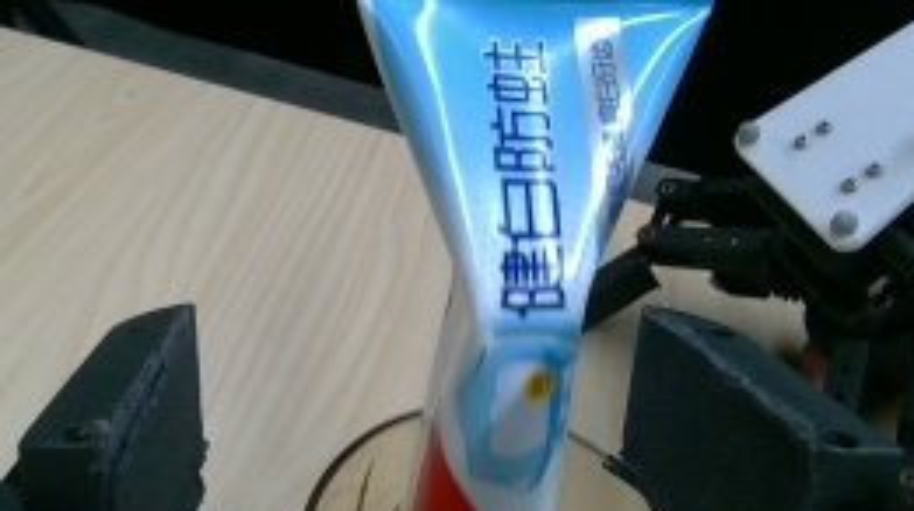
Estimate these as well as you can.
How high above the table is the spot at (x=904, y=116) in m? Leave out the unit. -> 0.139
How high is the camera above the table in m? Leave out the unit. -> 0.233
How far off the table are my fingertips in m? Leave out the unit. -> 0.148
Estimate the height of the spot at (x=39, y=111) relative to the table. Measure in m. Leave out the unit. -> 0.000
